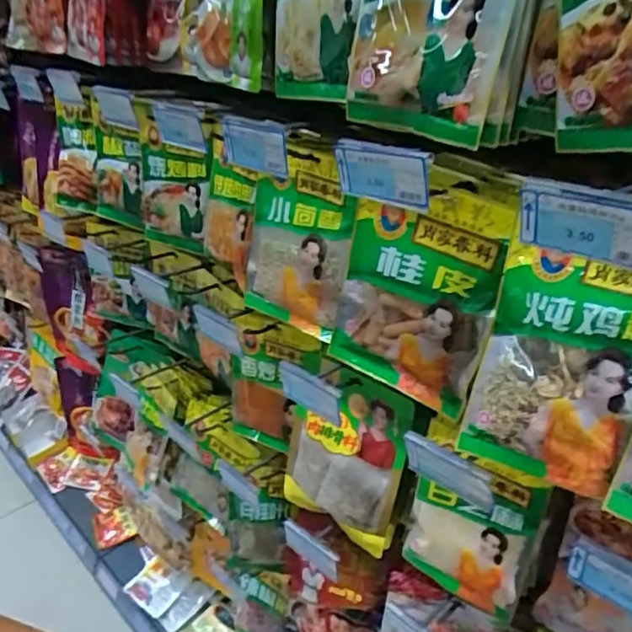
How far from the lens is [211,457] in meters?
0.930

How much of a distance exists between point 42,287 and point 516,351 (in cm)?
110.8

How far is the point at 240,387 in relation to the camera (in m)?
0.826

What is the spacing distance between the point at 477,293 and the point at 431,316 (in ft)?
0.157

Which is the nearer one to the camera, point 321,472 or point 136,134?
point 321,472

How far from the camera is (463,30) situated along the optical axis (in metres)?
0.387

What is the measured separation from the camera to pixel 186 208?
0.771 meters

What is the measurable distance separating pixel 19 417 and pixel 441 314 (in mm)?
1723

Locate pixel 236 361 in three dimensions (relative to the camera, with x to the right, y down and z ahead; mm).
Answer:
(-112, 63, 787)

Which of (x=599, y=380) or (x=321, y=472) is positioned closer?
(x=599, y=380)

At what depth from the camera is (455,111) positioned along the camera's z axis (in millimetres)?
396

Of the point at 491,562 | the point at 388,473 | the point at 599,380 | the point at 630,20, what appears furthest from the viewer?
the point at 388,473

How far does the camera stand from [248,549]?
87.6 cm

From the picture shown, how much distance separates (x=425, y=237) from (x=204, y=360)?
0.592m

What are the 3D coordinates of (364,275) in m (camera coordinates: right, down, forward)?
(0.047, -0.039, 0.543)

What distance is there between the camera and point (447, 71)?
396 millimetres

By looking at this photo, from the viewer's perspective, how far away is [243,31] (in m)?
0.569

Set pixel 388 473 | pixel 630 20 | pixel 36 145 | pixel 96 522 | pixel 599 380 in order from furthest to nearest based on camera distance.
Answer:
pixel 96 522
pixel 36 145
pixel 388 473
pixel 599 380
pixel 630 20

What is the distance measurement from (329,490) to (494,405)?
0.300m

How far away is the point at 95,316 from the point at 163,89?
0.563 metres

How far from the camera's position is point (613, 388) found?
36.9 centimetres

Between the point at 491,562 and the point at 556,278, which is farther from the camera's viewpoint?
the point at 491,562

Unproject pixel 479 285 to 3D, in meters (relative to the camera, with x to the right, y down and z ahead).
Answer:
(0.137, -0.026, 0.471)
